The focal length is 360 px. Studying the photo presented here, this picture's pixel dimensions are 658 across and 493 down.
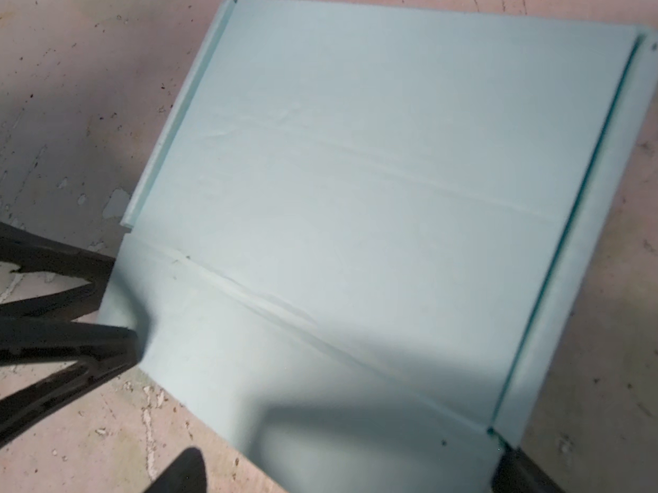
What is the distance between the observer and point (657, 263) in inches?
4.46

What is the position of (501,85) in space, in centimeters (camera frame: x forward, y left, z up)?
(10.1, -4.9, 4.3)

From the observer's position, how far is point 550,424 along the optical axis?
0.115 metres

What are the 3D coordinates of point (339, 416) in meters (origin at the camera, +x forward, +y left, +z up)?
(0.097, -0.003, -0.044)

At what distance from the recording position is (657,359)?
10.8 cm

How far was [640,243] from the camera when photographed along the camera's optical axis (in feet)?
0.381

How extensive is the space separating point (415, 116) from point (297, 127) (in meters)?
0.041

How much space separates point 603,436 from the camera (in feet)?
0.357

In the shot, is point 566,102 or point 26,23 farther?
point 26,23

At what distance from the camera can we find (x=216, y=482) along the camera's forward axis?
15.6cm

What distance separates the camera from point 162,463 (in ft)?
0.554

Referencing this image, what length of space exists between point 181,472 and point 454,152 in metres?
0.104

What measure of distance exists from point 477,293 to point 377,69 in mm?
76

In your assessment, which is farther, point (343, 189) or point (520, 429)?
point (343, 189)

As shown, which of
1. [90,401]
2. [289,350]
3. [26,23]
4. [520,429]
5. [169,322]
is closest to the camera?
[520,429]

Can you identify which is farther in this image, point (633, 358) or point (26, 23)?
point (26, 23)

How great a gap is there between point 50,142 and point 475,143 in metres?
0.281

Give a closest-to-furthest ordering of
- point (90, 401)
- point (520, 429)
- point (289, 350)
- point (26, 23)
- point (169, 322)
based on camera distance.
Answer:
point (520, 429), point (289, 350), point (169, 322), point (90, 401), point (26, 23)

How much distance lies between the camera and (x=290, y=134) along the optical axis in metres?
0.127

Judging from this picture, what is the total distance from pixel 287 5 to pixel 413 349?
0.131m

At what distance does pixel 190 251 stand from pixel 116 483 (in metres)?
0.128

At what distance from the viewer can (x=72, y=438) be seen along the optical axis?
0.636ft

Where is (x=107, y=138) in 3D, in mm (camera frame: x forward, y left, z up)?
(233, 139, 63)
